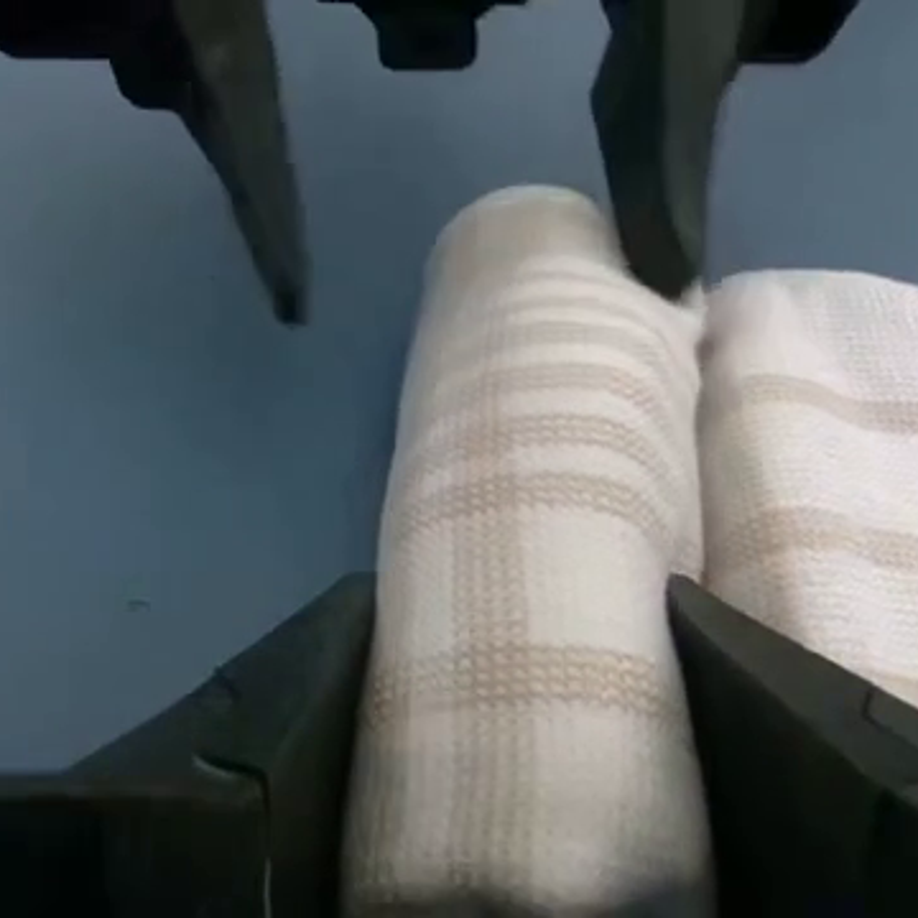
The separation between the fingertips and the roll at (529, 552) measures two centimetres.
